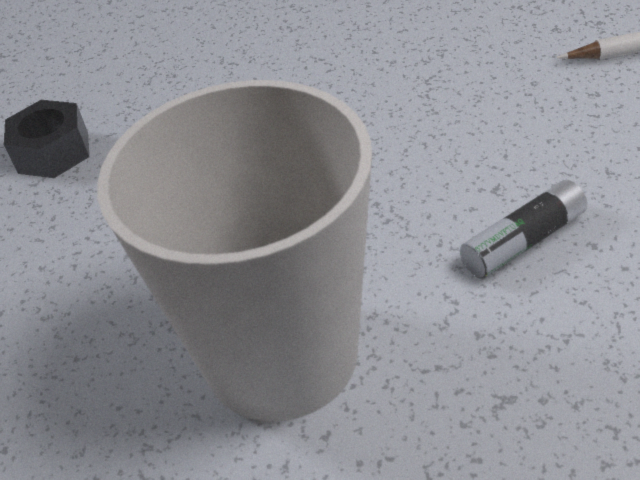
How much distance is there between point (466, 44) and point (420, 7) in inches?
1.65

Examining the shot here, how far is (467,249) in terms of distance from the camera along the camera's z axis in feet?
0.992

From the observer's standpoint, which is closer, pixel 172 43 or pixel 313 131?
pixel 313 131

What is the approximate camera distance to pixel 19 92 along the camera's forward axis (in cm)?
42.6

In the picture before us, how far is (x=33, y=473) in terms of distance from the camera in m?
0.272

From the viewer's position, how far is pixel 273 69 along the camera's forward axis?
414 millimetres

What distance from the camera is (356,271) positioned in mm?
242

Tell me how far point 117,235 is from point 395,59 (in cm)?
22.5

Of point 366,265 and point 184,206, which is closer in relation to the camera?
point 184,206

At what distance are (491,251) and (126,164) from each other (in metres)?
0.129

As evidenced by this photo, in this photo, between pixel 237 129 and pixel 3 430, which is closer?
pixel 237 129

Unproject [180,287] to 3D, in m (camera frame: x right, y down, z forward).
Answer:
(-0.035, 0.012, 0.218)

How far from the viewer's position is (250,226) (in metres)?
0.287

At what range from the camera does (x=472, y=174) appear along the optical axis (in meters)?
0.346

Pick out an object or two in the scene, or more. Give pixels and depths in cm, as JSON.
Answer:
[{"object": "cup", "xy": [245, 198], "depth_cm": 28.0}]

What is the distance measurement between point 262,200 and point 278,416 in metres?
0.070

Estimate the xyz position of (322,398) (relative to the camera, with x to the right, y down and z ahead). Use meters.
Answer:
(0.001, 0.050, 0.272)

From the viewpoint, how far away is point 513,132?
36.1 centimetres
